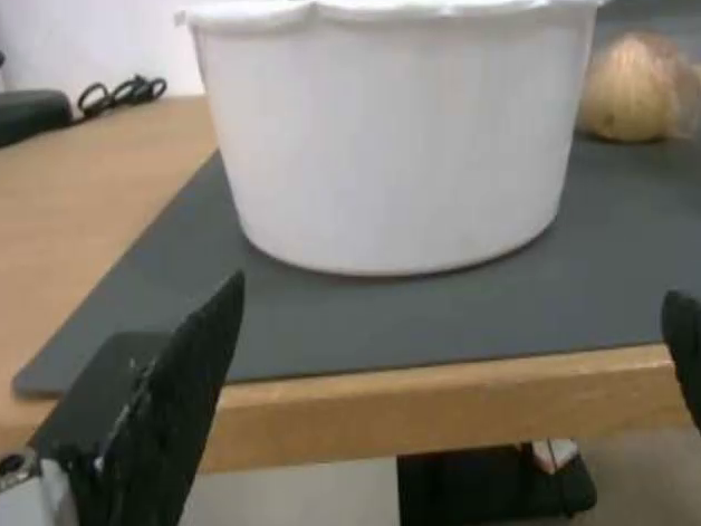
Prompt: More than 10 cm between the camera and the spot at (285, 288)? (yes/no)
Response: Yes.

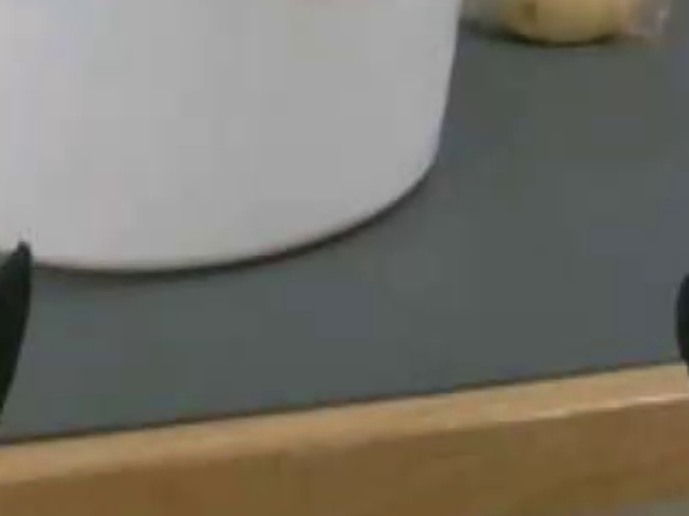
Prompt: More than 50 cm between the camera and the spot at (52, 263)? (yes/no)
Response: No.

